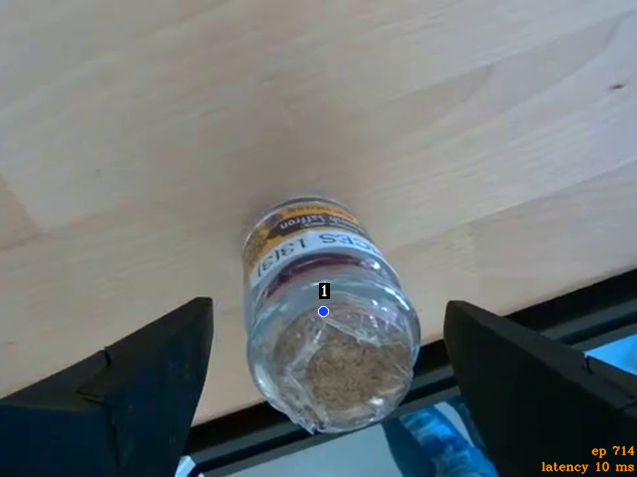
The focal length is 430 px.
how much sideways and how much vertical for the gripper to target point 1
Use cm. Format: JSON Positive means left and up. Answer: {"left_cm": 0.3, "up_cm": 1.3}
